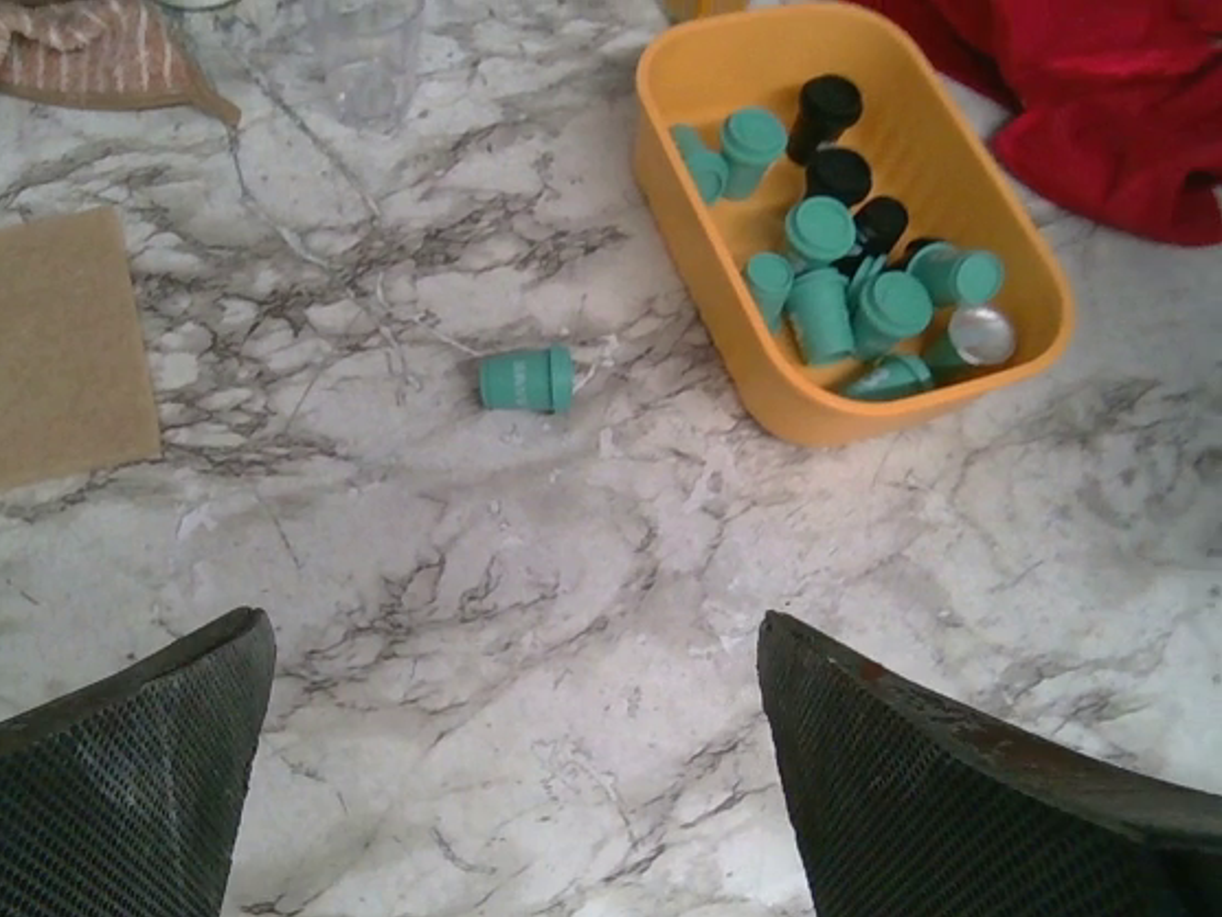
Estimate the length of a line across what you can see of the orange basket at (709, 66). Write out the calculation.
True size ≈ 16.6 cm
Edge pixels: (687, 282), (977, 141)
Size in the image = √((977 - 687)² + (282 - 141)²) = 322 px
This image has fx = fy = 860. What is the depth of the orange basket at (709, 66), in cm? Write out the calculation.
Distance from the camera = focal length × true size / size in the image = 860 × 16.6 / 322 = 44.3 cm
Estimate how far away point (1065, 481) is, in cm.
44.7
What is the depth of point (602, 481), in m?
0.426
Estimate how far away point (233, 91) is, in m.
0.496
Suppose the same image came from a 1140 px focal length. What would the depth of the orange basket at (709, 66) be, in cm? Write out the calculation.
Distance from the camera = focal length × true size / size in the image = 1140 × 16.6 / 322 = 58.8 cm
